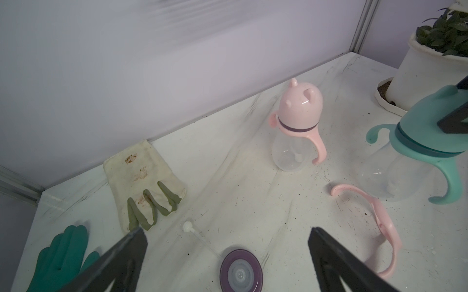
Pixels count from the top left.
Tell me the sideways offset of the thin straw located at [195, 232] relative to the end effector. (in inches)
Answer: Left: 2.7 inches
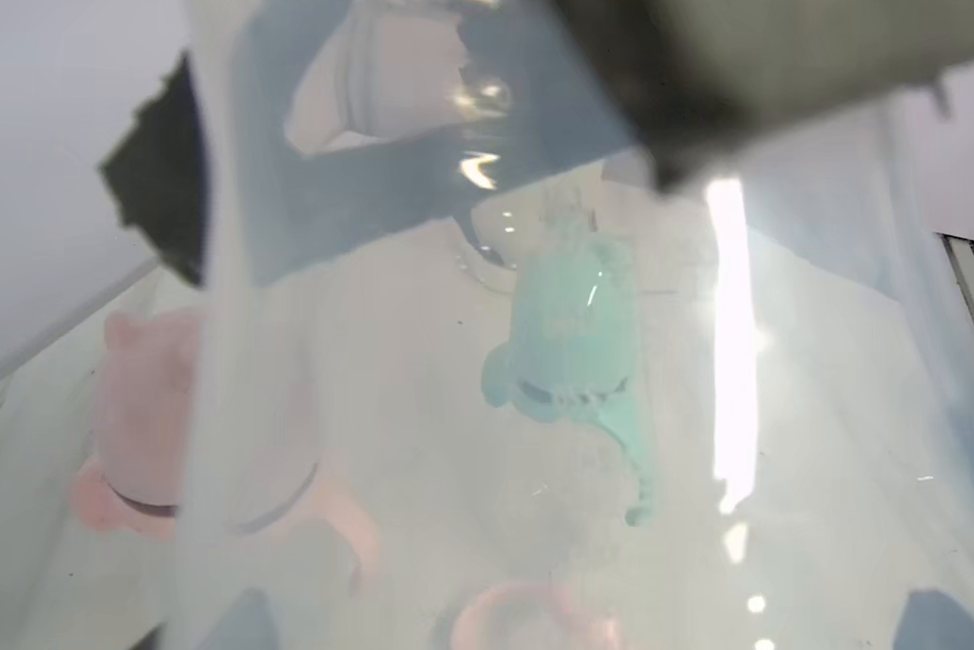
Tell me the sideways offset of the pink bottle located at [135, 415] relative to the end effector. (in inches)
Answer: Left: 6.4 inches
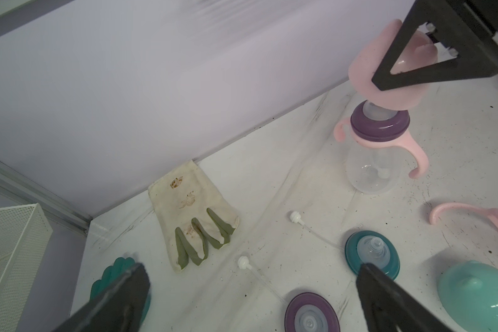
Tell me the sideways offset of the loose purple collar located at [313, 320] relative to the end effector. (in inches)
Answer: Right: 2.8 inches
